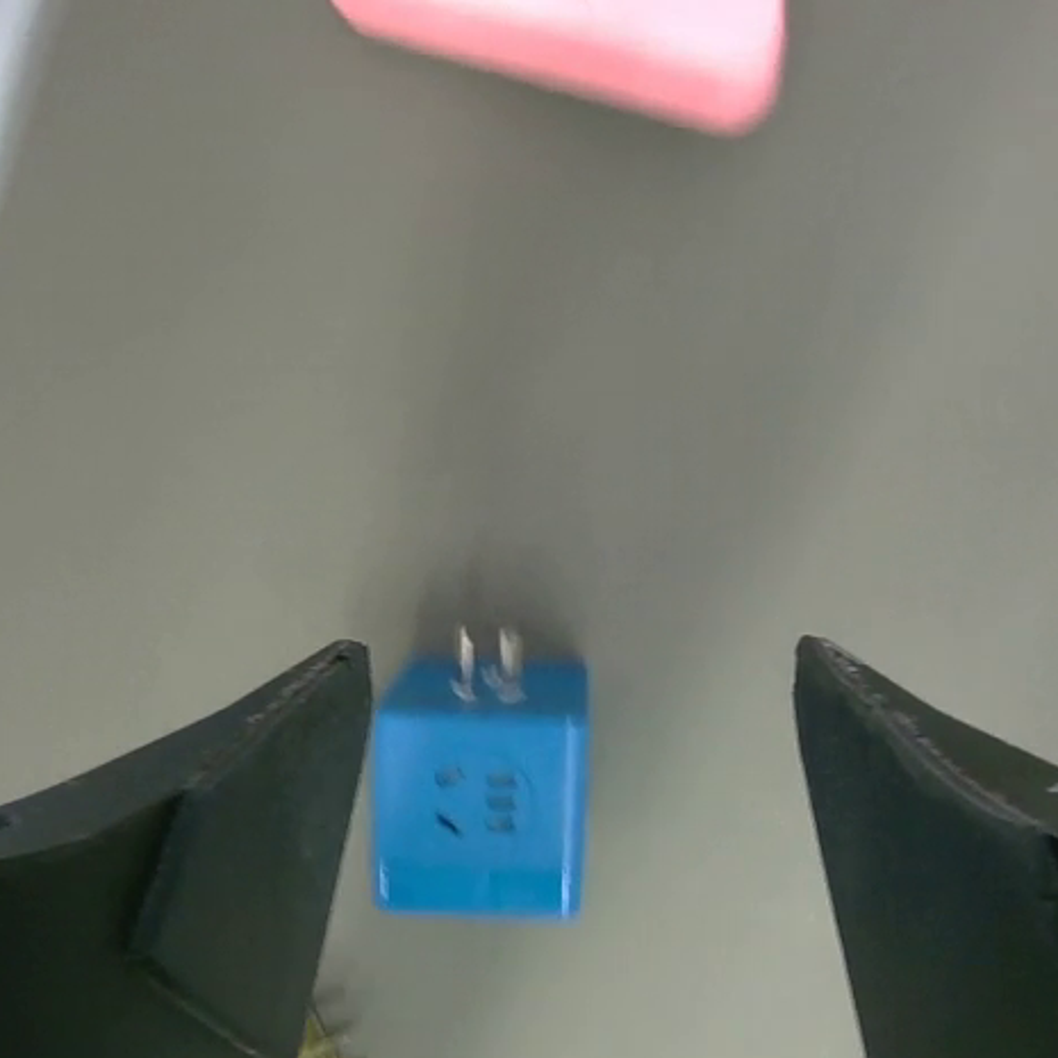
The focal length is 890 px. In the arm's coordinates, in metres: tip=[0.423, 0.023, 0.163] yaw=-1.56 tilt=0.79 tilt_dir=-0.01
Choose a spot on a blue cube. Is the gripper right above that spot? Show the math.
Blue cube: pixel (476, 786)
Where the gripper would land: (578, 572)
Offset right in the image: about -0.028 m
Offset up in the image: about -0.052 m
Image right, in the arm's axes = (cos(yaw), sin(yaw)) = (cos(-1.56), sin(-1.56)) = (0.011, -1.000)
Image up, in the arm's axes = (-sin(yaw), cos(yaw)) = (1.000, 0.011)
Move = offset right * image right + offset up * image up = -0.028 * (0.011, -1.000) + (-0.052) * (1.000, 0.011) = (-0.052, 0.027) m
New position = tip + move = (0.423, 0.023) + (-0.052, 0.027) = (0.371, 0.050) m
Distance to move = sqrt((-0.052)^2 + 0.027^2) = 0.059 m
Lined up (within 0.02 m)? 0.059 >= 0.02, so no
